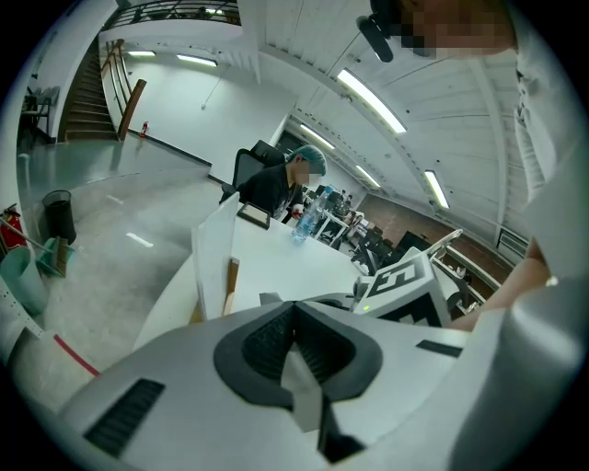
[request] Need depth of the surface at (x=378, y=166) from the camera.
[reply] 3.78 meters
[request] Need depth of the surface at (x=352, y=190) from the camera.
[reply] 5.33 meters
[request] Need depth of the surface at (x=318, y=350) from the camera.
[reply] 0.08 meters
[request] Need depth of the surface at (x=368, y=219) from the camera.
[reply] 5.13 meters
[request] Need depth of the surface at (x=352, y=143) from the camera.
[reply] 3.49 meters
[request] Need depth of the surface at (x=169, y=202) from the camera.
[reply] 1.42 meters
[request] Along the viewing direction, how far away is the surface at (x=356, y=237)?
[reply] 5.37 meters
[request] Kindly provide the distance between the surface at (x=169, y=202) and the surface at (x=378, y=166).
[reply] 5.23 meters
